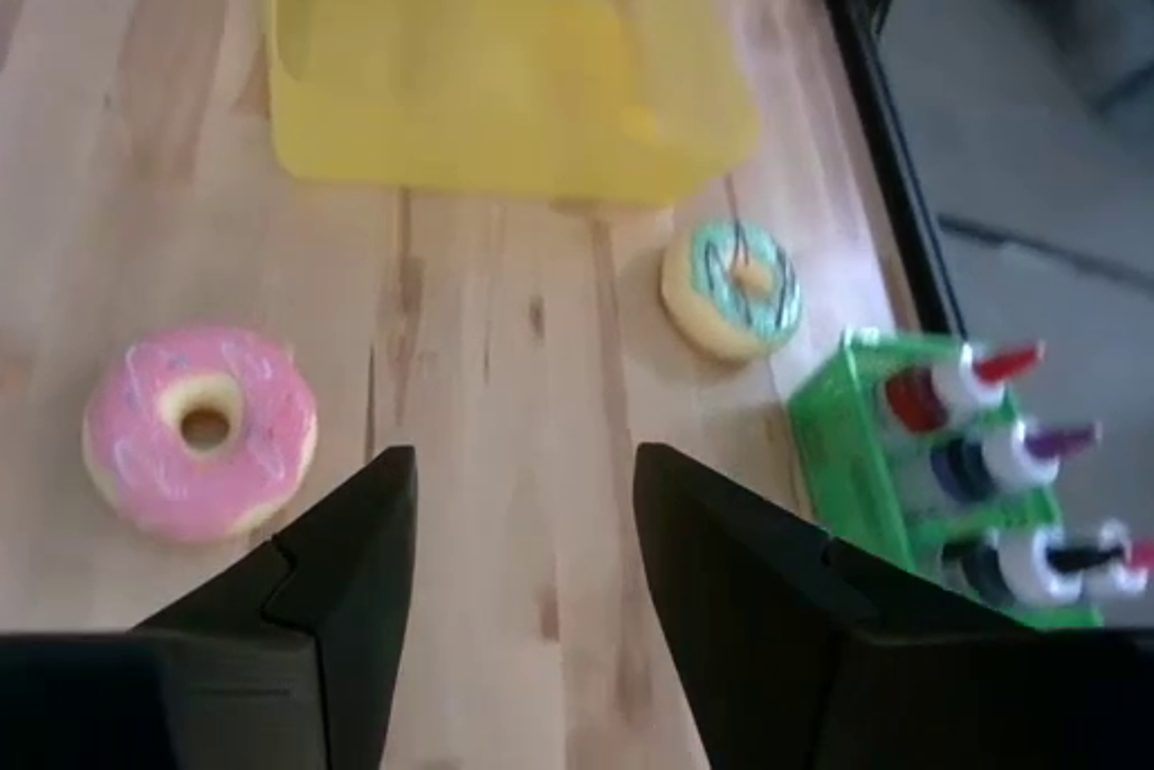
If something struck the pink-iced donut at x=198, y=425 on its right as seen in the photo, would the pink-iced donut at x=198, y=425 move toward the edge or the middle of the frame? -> the edge
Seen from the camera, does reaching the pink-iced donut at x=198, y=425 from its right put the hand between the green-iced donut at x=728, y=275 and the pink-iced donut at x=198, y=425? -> yes
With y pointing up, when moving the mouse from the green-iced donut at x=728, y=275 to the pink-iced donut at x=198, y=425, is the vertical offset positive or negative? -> negative
